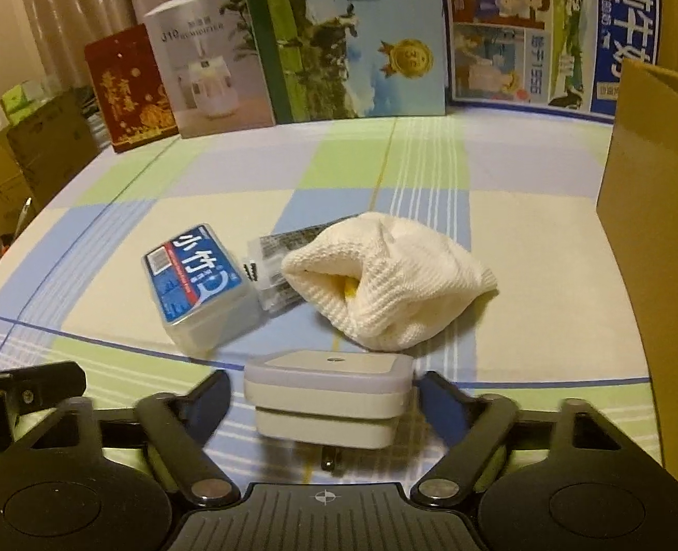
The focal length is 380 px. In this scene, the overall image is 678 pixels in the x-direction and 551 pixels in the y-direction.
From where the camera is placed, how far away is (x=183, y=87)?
411mm

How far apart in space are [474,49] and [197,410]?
1.493 ft

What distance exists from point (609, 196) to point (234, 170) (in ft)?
1.117

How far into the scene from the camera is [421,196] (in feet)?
0.985

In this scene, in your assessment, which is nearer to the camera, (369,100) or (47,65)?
(369,100)

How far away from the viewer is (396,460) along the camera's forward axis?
0.160m

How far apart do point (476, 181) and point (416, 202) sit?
0.205 ft

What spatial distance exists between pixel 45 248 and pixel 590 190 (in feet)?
1.784

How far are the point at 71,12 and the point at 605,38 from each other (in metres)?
1.829

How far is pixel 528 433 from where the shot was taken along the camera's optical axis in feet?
0.265

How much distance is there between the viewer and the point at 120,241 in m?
0.316

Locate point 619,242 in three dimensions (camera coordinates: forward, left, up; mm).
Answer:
(217, -195, 24)

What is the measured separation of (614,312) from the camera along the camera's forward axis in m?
0.196

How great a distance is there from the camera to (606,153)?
1.079 feet

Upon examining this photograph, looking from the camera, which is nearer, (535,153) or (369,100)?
(535,153)

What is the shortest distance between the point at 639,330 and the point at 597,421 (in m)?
0.164

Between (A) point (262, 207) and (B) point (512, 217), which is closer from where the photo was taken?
(B) point (512, 217)

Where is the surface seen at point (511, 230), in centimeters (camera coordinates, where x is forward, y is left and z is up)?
(26.0, -12.4, 3.3)

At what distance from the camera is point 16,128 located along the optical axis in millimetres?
729

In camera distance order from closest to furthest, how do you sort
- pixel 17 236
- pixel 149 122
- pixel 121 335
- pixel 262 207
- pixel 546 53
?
pixel 121 335 < pixel 262 207 < pixel 546 53 < pixel 149 122 < pixel 17 236

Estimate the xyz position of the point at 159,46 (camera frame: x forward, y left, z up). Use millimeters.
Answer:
(371, 213, 278)

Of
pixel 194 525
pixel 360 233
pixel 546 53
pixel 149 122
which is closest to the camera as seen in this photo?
pixel 194 525

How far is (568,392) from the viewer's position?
0.168 m
